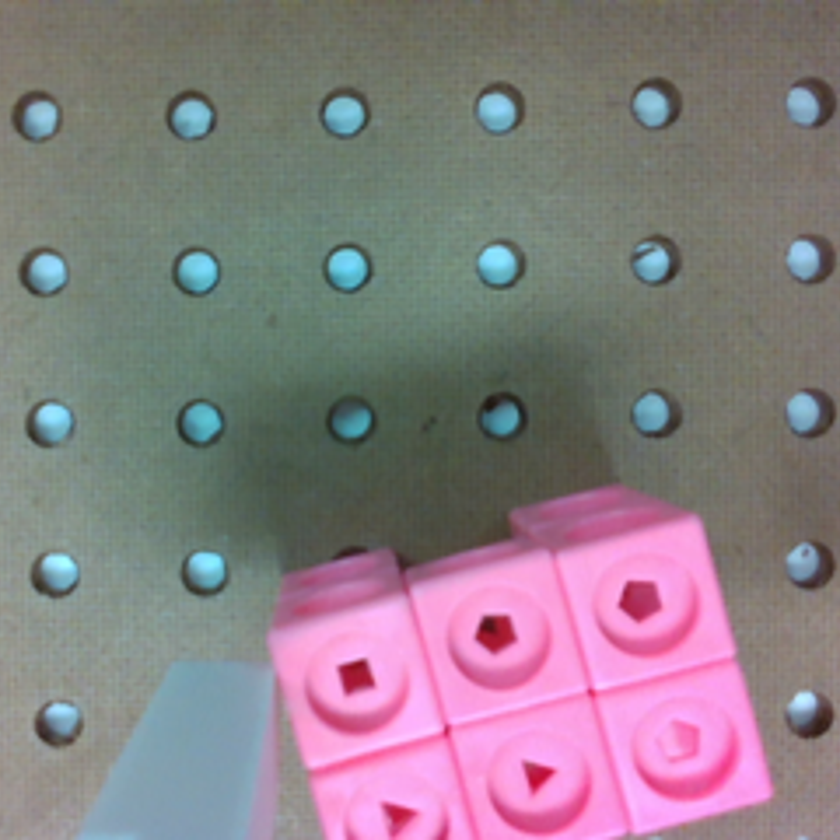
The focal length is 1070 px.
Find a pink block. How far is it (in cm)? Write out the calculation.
Location: (684, 740)
Opposite edges: (617, 765), (755, 728)
Size in the image = √((755 − 617)² + (765 − 728)²) = 143 px
True size ≈ 1.9 cm
Distance = focal length × true size / size in the image = 1070 × 1.9 / 143 = 14.2 cm
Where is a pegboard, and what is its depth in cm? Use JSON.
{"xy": [729, 183], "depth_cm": 17.7}
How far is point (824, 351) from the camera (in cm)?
17.9
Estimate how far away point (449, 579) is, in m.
0.141
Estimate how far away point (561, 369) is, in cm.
17.9
